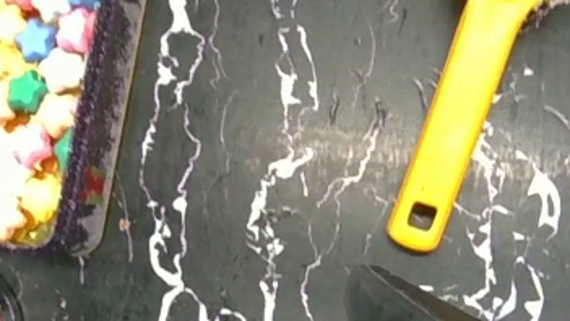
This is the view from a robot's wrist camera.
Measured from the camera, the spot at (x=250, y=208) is 13.9 inches away.
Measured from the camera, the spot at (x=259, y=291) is 13.7 inches away.
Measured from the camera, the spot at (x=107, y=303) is 14.1 inches away.
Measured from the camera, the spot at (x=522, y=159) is 13.4 inches away.
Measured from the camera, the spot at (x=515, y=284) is 13.1 inches away.
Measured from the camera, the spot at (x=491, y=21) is 12.2 inches away.
